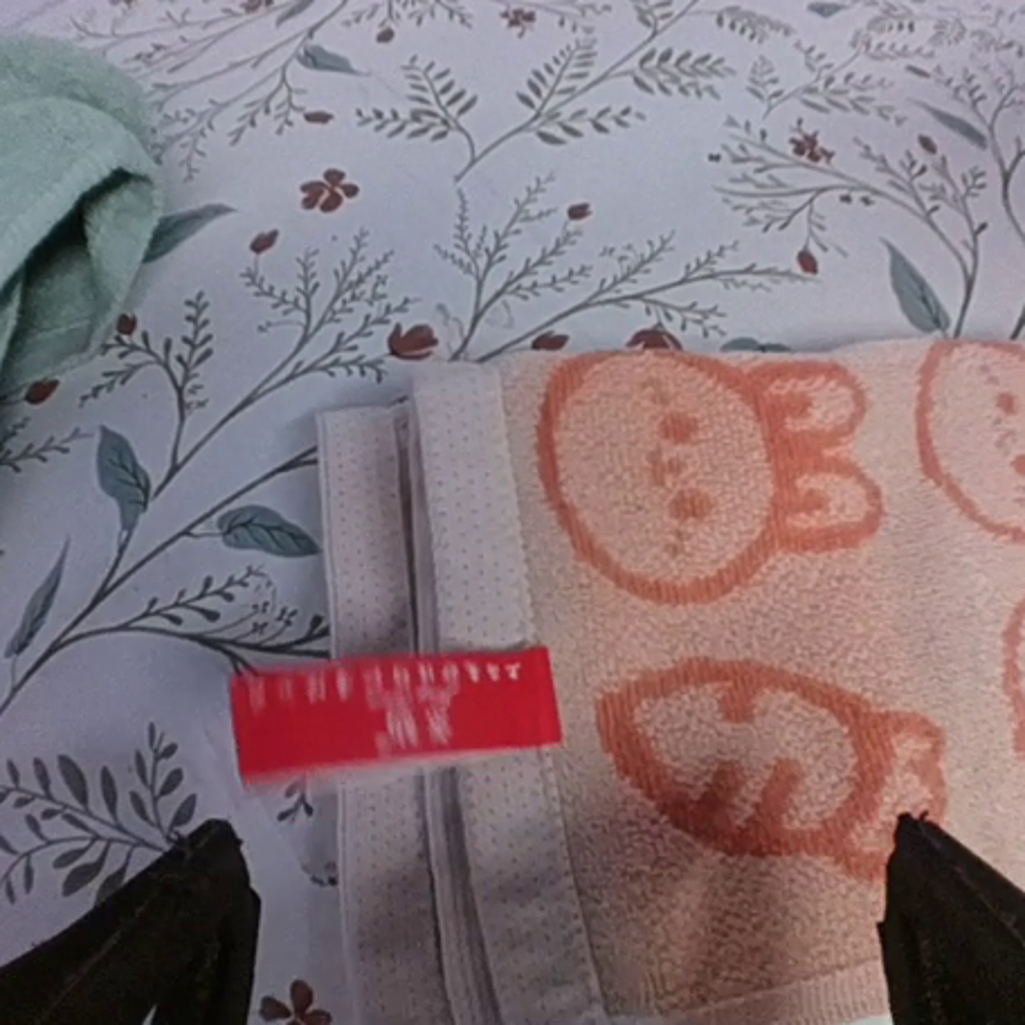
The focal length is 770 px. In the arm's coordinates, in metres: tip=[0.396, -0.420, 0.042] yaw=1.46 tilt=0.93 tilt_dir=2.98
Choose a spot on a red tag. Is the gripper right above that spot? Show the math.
Red tag: at (421, 709)
Spot straight below the gripper: (562, 871)
Error right in the image ≈ -0.021 m
Error up in the image ≈ 0.022 m
Image right, in the arm's axes = (cos(yaw), sin(yaw)) = (cos(1.46), sin(1.46)) = (0.111, 0.994)
Image up, in the arm's axes = (-sin(yaw), cos(yaw)) = (-0.994, 0.111)
Move = error right × image right + error up × image up = -0.021 × (0.111, 0.994) + 0.022 × (-0.994, 0.111) = (-0.024, -0.018) m
New position = tip + move = (0.396, -0.420) + (-0.024, -0.018) = (0.372, -0.438) m
Length of the move = √((-0.024)² + (-0.018)²) = 0.030 m
Lined up (within 0.02 m)? 0.030 ≥ 0.02, so no
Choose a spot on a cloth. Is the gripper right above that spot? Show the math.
Cloth: at (5, 214)
Spot straight below the gripper: (562, 871)
Error right in the image ≈ -0.132 m
Error up in the image ≈ 0.121 m
Image right, in the arm's axes = (cos(yaw), sin(yaw)) = (cos(1.46), sin(1.46)) = (0.111, 0.994)
Image up, in the arm's axes = (-sin(yaw), cos(yaw)) = (-0.994, 0.111)
Move = error right × image right + error up × image up = -0.132 × (0.111, 0.994) + 0.121 × (-0.994, 0.111) = (-0.135, -0.118) m
New position = tip + move = (0.396, -0.420) + (-0.135, -0.118) = (0.261, -0.538) m
Length of the move = √((-0.135)² + (-0.118)²) = 0.179 m
Lined up (within 0.02 m)? 0.179 ≥ 0.02, so no
